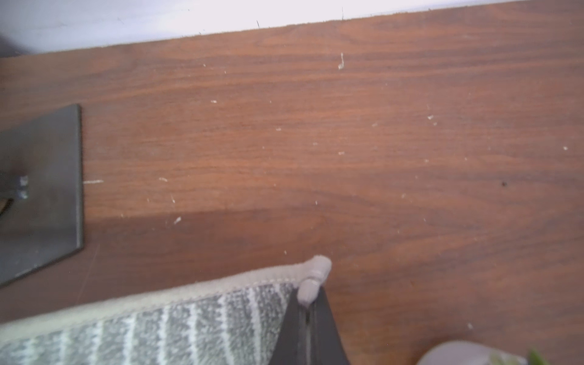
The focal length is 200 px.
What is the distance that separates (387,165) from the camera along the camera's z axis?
167 mm

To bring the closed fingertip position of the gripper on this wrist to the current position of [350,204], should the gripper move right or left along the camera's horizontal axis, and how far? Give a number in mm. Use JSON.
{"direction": "right", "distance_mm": 40}

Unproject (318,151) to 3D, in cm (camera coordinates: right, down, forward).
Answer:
(1.8, -2.6, 17.7)

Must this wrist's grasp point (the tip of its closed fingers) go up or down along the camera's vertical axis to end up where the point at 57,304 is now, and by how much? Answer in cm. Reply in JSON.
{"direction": "down", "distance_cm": 3.2}

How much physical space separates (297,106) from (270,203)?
0.299 feet

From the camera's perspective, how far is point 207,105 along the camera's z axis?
0.673ft

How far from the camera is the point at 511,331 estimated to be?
0.125m

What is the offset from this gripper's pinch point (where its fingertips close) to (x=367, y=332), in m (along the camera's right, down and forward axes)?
(0.043, 0.038, 0.035)

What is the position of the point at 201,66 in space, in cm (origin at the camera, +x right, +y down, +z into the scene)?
(-10.8, -12.0, 22.6)

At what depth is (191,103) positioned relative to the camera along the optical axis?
20.8 cm

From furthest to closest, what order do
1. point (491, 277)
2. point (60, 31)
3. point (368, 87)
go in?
point (60, 31)
point (368, 87)
point (491, 277)

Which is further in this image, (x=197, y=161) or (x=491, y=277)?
(x=197, y=161)

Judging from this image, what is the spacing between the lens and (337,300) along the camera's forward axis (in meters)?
0.138

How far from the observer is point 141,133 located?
0.199m

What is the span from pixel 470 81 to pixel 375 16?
0.120 metres

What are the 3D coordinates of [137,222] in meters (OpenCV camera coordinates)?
(-0.133, 0.030, 0.168)

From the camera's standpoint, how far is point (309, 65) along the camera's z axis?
0.212 m

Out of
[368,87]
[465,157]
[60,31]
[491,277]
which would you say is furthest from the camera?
[60,31]

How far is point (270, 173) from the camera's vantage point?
173mm

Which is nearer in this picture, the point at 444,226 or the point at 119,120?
the point at 444,226

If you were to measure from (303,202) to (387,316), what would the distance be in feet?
0.295

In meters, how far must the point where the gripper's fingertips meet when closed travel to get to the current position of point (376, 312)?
0.069

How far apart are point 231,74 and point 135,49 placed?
0.134 m

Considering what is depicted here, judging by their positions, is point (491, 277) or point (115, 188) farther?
point (115, 188)

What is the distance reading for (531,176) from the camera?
0.508 ft

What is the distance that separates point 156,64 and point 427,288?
1.078 feet

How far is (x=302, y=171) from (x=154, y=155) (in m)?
0.139
